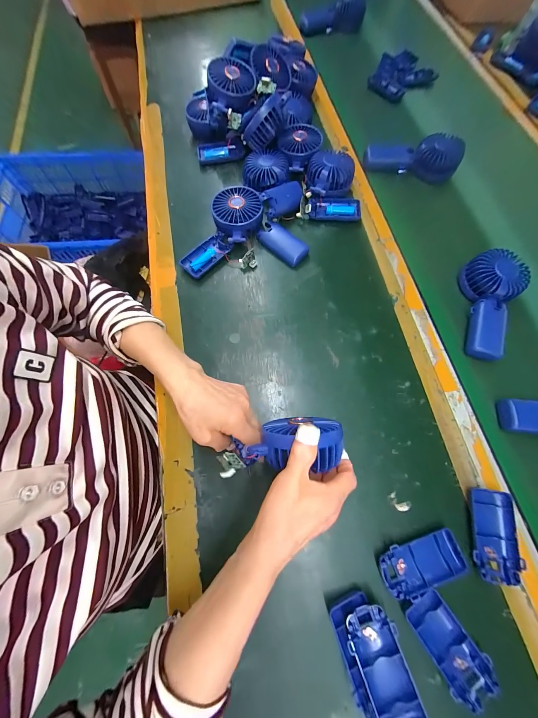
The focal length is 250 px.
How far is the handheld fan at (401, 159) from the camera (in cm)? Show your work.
Opposite edges: (367, 146), (459, 165)
Actual span ≈ 18.8 cm
Span in pixels = √((459 - 367)² + (165 - 146)²) = 94 px
Distance = focal length × actual span / span in pixels = 250 × 18.8 / 94 = 50.0 cm
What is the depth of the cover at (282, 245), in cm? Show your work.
Opposite edges: (260, 229), (302, 261)
Actual span ≈ 9.2 cm
Span in pixels = √((302 - 260)² + (261 - 229)²) = 53 px
Distance = focal length × actual span / span in pixels = 250 × 9.2 / 53 = 43.4 cm
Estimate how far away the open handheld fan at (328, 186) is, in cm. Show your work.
Opposite edges: (328, 150), (328, 221)
Actual span ≈ 13.0 cm
Span in pixels = 221 - 150 = 71 px
Distance = focal length × actual span / span in pixels = 250 × 13.0 / 71 = 45.8 cm
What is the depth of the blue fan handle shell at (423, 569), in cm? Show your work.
Opposite edges: (383, 580), (457, 544)
Actual span ≈ 9.5 cm
Span in pixels = √((457 - 383)² + (580 - 544)²) = 82 px
Distance = focal length × actual span / span in pixels = 250 × 9.5 / 82 = 29.0 cm
